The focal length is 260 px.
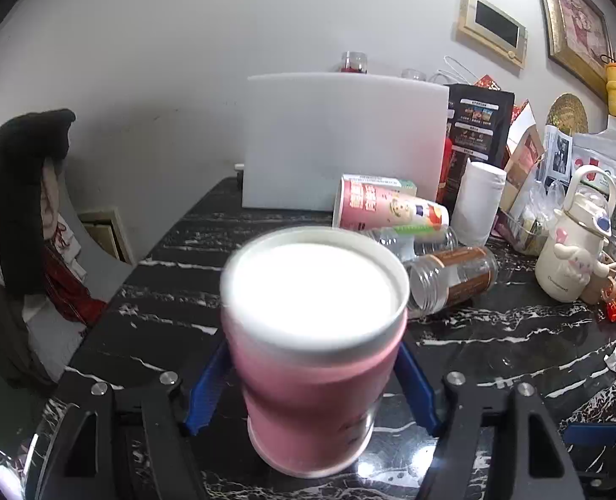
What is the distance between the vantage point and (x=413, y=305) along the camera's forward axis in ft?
0.770

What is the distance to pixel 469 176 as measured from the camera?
13.39 inches

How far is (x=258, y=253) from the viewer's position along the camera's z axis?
0.098 metres

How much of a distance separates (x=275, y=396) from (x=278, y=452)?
0.231 feet

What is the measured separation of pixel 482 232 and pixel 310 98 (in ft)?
1.188

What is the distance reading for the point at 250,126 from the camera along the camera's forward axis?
418 mm

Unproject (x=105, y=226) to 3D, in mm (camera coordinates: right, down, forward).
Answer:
(-740, -87, 736)

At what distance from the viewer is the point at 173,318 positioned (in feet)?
0.775

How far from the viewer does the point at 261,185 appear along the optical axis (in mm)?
454

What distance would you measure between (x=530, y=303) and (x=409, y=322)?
20.0 cm

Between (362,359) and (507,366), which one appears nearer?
(362,359)

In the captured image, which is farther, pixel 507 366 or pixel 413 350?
pixel 507 366

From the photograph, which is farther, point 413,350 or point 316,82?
point 316,82

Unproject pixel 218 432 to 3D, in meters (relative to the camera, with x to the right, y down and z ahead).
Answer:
(-0.065, 0.130, 0.144)

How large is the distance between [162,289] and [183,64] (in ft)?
1.996

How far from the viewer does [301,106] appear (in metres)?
0.390

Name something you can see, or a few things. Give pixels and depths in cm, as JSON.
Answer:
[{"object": "white board", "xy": [339, 140], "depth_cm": 40.6}, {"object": "pink paper cup", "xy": [314, 389], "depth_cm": 7.2}, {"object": "black marble table", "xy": [508, 334], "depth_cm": 21.3}]

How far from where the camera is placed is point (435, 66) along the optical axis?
0.473m
